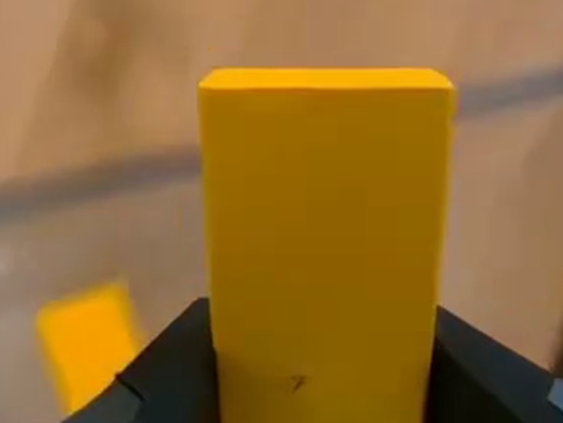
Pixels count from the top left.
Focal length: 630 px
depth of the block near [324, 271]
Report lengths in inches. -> 3.2 inches
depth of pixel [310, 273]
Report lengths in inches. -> 3.2 inches
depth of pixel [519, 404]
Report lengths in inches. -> 2.7 inches
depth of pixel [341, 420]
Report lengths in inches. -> 3.5 inches
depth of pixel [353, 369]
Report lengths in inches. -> 3.4 inches
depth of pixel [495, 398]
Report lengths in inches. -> 2.7 inches
